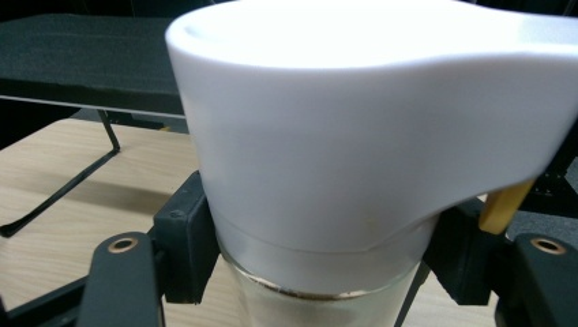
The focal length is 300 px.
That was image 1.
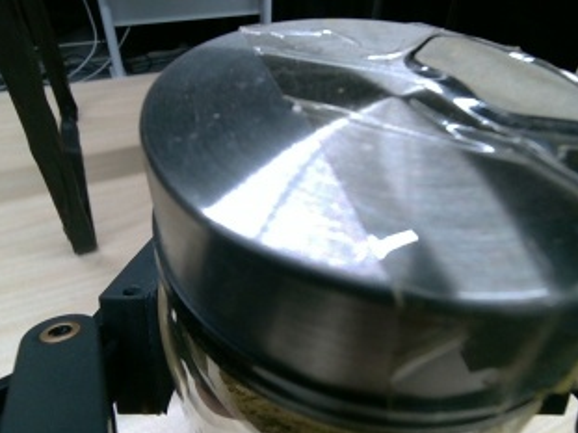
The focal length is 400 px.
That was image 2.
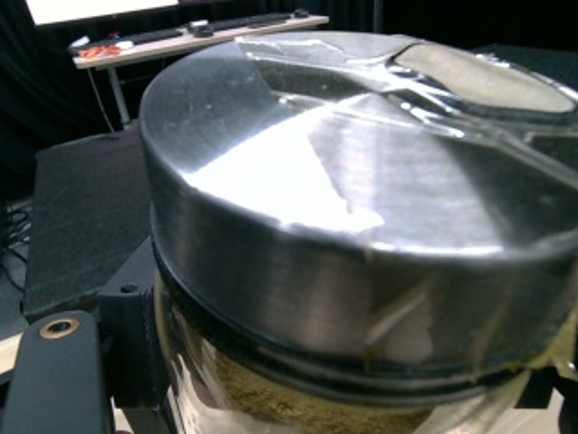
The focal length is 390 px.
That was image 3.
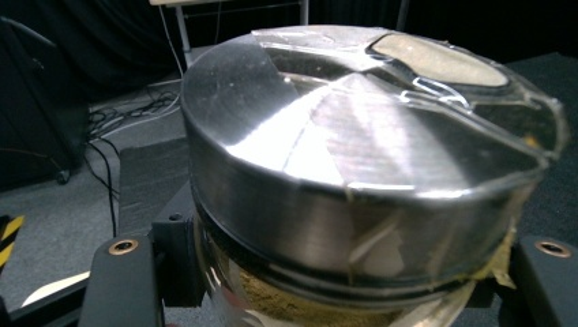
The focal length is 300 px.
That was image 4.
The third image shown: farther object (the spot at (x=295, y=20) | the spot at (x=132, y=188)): The spot at (x=295, y=20).
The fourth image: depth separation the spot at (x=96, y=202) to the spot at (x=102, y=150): 271 millimeters.
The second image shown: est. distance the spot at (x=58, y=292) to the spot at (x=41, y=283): 14 millimeters.
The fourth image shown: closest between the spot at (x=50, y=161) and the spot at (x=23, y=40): The spot at (x=23, y=40).
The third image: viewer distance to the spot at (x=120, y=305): 74 millimeters.
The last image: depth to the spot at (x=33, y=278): 1043 millimeters.
